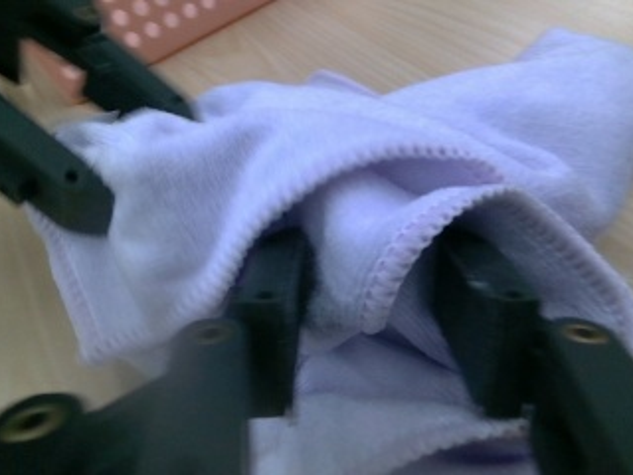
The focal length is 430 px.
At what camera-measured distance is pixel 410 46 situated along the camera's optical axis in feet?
0.861

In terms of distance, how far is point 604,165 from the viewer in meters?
0.105

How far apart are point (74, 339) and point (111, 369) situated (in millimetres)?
26

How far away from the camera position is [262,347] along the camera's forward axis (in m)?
0.071

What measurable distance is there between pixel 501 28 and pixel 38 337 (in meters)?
0.295

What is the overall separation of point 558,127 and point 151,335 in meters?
0.123

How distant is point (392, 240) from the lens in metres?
0.077

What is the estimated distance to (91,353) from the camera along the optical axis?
0.125m

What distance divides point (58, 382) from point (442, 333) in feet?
0.520

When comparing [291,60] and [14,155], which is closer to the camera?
[14,155]

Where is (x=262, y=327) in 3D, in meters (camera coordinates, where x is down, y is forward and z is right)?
(0.015, 0.070, -0.009)

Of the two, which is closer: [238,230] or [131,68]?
[238,230]

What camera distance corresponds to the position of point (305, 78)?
10.42 inches

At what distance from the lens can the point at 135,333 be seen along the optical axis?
124mm

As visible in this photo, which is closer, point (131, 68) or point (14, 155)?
point (14, 155)

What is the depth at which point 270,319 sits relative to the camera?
70mm

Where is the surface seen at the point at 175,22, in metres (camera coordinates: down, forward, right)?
(-0.150, 0.302, -0.098)

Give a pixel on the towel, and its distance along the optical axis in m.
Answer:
[408,149], 0.086 m
